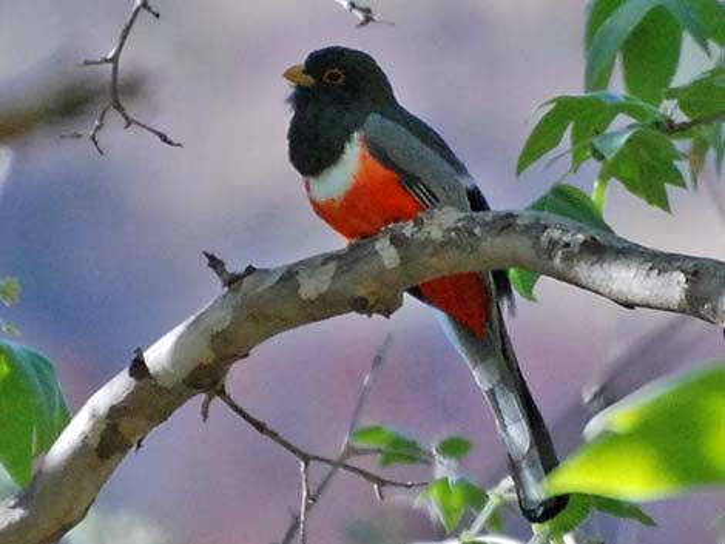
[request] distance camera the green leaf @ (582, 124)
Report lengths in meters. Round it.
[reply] 0.90
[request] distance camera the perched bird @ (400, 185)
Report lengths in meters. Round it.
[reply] 1.02
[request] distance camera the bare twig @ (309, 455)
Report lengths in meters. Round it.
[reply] 0.94
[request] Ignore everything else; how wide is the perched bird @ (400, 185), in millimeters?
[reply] 82
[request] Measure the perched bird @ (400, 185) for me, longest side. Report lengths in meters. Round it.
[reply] 0.30
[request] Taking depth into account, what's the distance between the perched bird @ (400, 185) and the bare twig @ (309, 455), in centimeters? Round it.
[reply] 17
